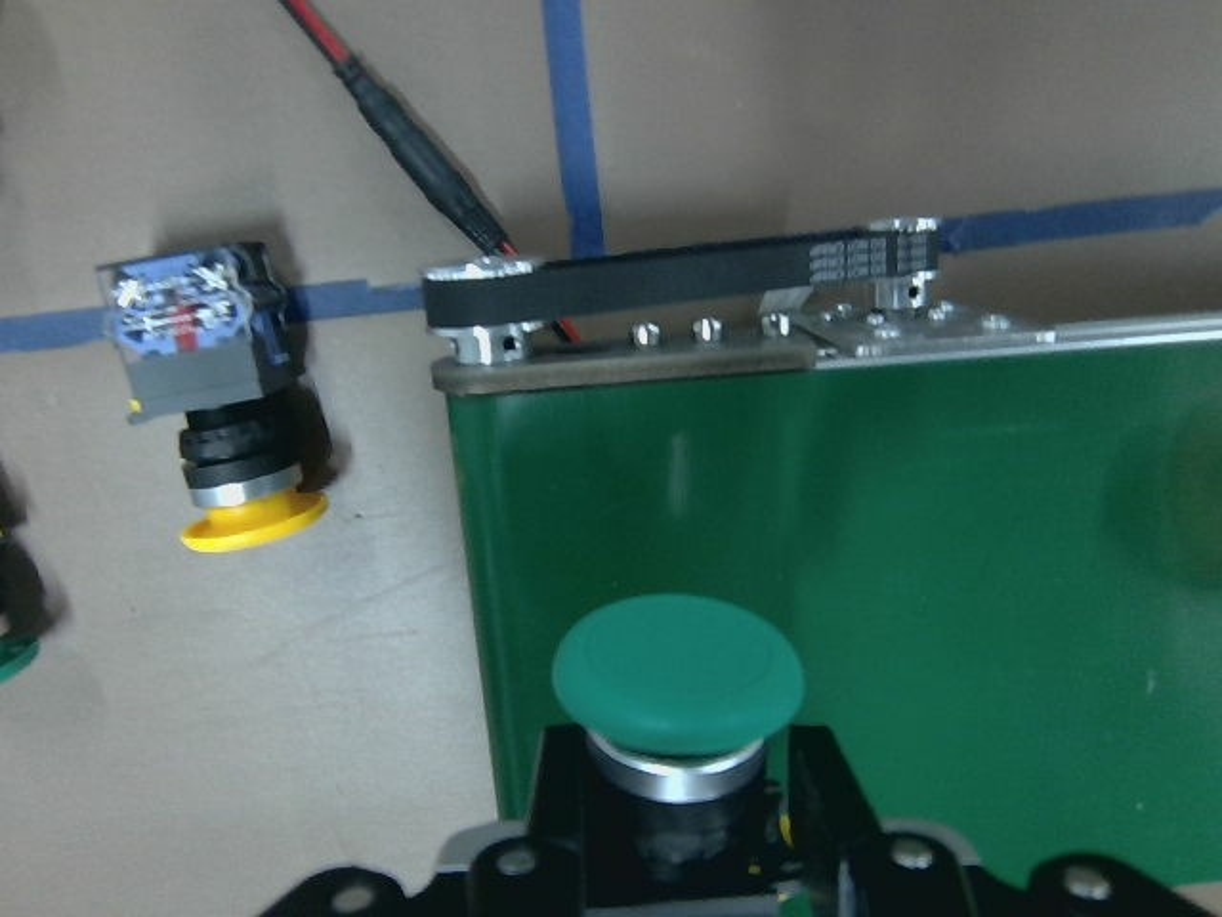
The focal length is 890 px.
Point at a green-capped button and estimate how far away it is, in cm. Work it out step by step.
Position in the image: (676, 677)
Edge pixels: (552, 675), (802, 675)
Size in the image = 802 - 552 = 250 px
Real size ~ 3.9 cm
Depth = focal length * real size / size in the image = 890 * 3.9 / 250 = 13.9 cm
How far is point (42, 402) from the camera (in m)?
0.254
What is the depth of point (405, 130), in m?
0.232
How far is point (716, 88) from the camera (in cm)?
23.9
